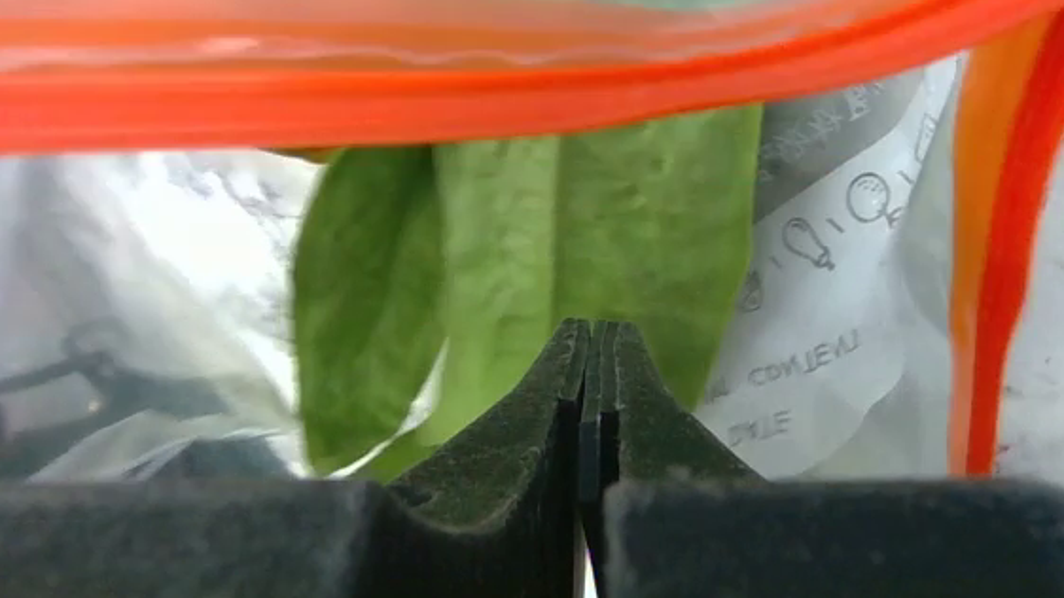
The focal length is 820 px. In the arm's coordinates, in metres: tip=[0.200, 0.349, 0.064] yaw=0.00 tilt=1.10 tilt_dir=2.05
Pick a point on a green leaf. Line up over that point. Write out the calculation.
Green leaf: at (370, 250)
Where the gripper would land: (661, 330)
Offset right in the image ~ -0.065 m
Offset up in the image ~ 0.017 m
Image right, in the arm's axes = (cos(yaw), sin(yaw)) = (cos(0.00), sin(0.00)) = (1.000, 0.000)
Image up, in the arm's axes = (-sin(yaw), cos(yaw)) = (0.000, 1.000)
Move = offset right * image right + offset up * image up = -0.065 * (1.000, 0.000) + 0.017 * (0.000, 1.000) = (-0.065, 0.017) m
New position = tip + move = (0.200, 0.349) + (-0.065, 0.017) = (0.135, 0.366) m
Length of the move = sqrt((-0.065)**2 + 0.017**2) = 0.067 m
Lined up already (within 0.02 m)? 0.067 >= 0.02, so no
